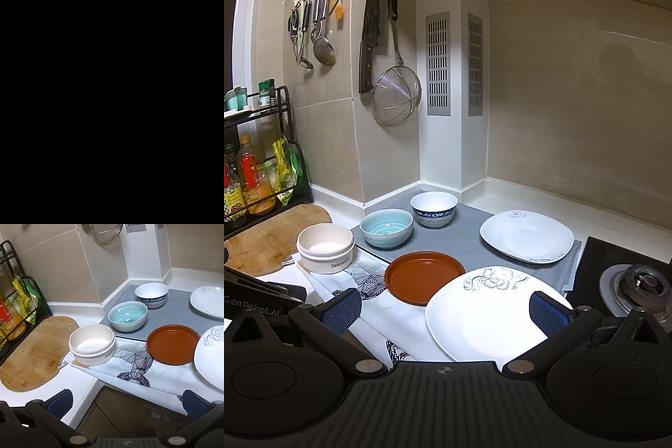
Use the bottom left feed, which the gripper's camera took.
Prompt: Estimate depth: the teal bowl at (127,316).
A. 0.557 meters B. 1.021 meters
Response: A.

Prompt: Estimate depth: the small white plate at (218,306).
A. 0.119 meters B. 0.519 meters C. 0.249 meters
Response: B.

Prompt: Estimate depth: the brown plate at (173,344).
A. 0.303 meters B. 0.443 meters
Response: B.

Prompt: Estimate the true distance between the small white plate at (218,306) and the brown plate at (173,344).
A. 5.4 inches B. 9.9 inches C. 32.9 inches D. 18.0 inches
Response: B.

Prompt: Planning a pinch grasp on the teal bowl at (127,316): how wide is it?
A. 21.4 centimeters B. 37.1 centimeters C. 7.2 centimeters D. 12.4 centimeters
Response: D.

